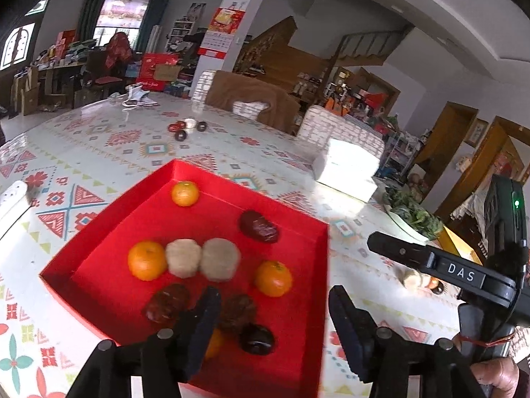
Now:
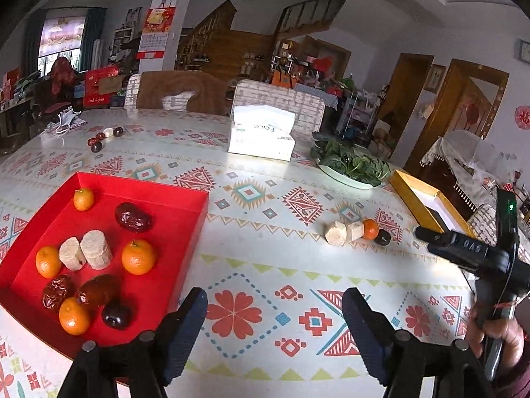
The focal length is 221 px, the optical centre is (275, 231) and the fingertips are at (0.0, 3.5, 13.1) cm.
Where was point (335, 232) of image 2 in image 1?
[413, 279]
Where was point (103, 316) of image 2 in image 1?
[245, 340]
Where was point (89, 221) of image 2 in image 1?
[193, 221]
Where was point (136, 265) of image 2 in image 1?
[277, 288]
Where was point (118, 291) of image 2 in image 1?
[254, 313]
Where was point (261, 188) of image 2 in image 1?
[352, 226]
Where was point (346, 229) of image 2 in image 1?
[420, 277]
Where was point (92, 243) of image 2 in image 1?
[224, 255]
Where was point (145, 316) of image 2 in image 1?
[285, 345]
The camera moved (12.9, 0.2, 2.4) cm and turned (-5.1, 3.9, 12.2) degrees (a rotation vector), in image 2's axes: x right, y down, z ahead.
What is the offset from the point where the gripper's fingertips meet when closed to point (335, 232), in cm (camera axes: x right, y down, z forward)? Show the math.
In image 1: (413, 279)
Lens distortion: too large to triangulate
Estimated depth ≈ 29.2 cm
Right of the camera ≈ 8.2 cm
Down from the camera ≈ 0.1 cm
From the fingertips = (right, down, depth) - fingertips = (8.2, 0.1, 29.2) - (0.0, 3.5, 13.1) = (8.2, -3.4, 16.1) cm
Between the fingers? no
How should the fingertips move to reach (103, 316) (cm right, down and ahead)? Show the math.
In image 1: (245, 340)
Lens distortion: too large to triangulate
Estimated depth ≈ 13.2 cm
Right of the camera ≈ -14.2 cm
Down from the camera ≈ 7.1 cm
From the fingertips = (right, down, depth) - fingertips = (-14.2, 7.1, 13.2) - (0.0, 3.5, 13.1) = (-14.2, 3.6, 0.1) cm
Between the fingers? no
